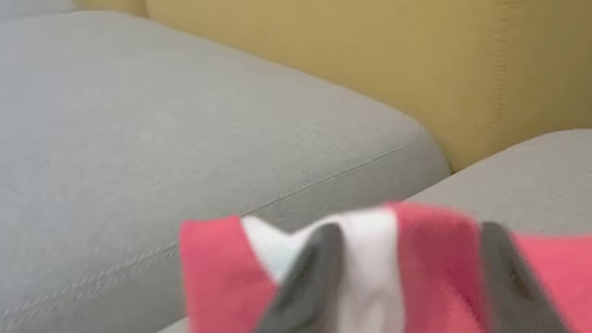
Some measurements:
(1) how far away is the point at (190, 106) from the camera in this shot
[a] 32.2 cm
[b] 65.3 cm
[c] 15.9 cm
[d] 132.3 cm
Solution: b
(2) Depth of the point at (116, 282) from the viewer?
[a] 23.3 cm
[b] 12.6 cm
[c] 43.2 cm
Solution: c
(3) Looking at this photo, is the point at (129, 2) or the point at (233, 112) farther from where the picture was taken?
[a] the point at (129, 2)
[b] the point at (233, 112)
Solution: a
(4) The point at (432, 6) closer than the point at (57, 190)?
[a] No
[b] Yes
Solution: a
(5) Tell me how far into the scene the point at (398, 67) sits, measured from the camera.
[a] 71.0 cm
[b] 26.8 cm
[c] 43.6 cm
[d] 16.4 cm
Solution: a
